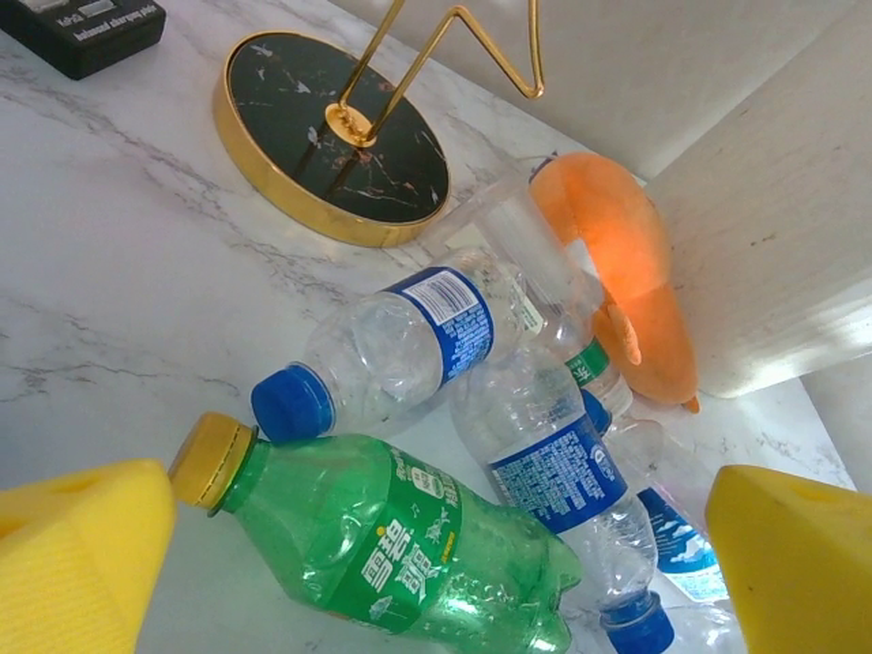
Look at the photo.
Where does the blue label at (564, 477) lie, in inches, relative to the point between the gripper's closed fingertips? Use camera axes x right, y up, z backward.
(2.3, -1.6, -6.0)
